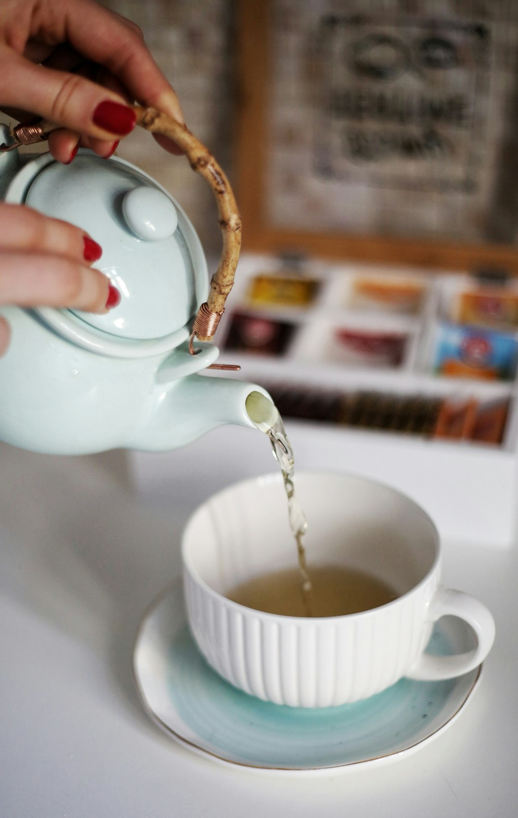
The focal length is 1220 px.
Find the true width of the white ceramic cup at <322, 641>. [centimeters] Write numbers in words.
ten centimetres
What's the biggest dimension of the saucer, in centimeters? Write numbers in words.
fourteen centimetres
Give me the longest visible dimension of the teapot lid. [centimeters] Write numbers in words.
eight centimetres
